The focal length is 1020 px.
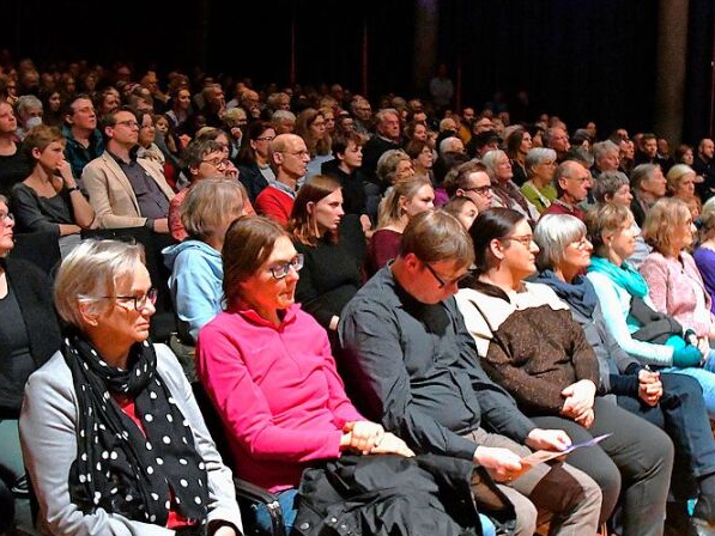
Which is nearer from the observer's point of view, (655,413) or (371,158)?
(655,413)

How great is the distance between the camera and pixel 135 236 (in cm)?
363

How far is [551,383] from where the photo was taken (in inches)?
108

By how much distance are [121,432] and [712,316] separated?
8.49 ft

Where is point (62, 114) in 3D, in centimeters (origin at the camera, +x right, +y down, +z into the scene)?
(-179, -94, 620)

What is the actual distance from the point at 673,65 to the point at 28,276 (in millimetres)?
9619

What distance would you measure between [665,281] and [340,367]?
1615mm

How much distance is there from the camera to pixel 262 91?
10.8 meters

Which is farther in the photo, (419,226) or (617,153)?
(617,153)

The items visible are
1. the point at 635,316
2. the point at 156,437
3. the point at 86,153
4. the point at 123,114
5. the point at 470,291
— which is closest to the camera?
the point at 156,437

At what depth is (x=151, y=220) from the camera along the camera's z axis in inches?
179

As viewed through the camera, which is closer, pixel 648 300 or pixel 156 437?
pixel 156 437

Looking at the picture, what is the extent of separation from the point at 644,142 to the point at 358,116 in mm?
2520

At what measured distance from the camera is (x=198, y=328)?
2.95 m

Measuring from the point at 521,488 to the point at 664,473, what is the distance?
0.54 meters

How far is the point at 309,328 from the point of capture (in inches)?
93.1

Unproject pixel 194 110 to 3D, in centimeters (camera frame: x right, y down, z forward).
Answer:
(-134, -130, 838)

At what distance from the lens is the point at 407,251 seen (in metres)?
2.49

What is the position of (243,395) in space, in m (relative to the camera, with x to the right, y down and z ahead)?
(-0.24, 0.27, 2.16)

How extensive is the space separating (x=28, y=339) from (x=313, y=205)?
1.12 metres

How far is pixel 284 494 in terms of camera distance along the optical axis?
2204 mm

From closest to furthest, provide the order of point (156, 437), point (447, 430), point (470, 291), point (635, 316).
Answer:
point (156, 437) → point (447, 430) → point (470, 291) → point (635, 316)

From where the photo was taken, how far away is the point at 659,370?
3273 millimetres
